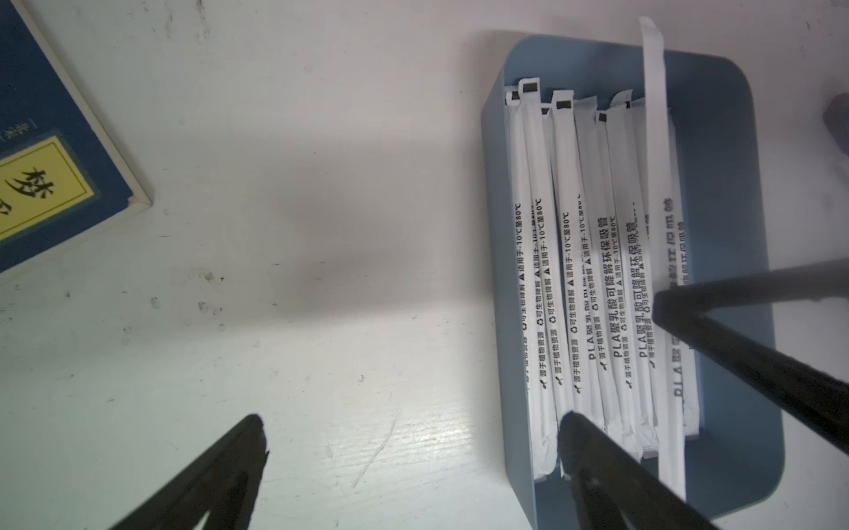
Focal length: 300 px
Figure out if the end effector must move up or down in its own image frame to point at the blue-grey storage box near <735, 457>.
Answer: Down.
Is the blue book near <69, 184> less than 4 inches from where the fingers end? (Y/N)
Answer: N.
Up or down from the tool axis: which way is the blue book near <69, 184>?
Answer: Up.
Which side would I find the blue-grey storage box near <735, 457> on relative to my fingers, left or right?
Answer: Right.
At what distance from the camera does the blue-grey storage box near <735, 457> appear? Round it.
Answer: 8 inches.
